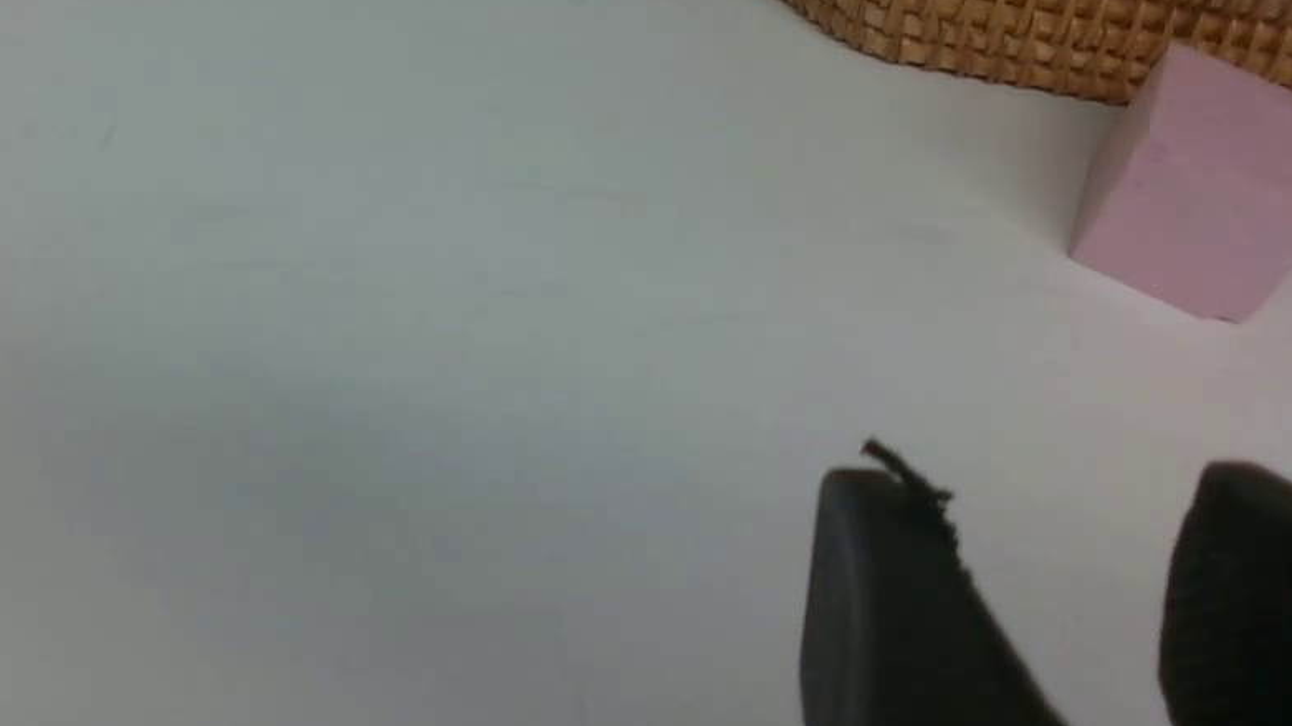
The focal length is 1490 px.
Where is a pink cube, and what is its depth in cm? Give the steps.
Pixel: (1205, 182)
Edge pixels: (1160, 300), (1261, 78)
Size in the image = √((1261 − 1160)² + (300 − 78)²) = 244 px
Real size ≈ 4.7 cm
Depth = focal length × real size / size in the image = 1490 × 4.7 / 244 = 28.7 cm
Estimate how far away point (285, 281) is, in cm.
26.1
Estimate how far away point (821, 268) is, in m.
0.285
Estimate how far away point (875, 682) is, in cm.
8.3
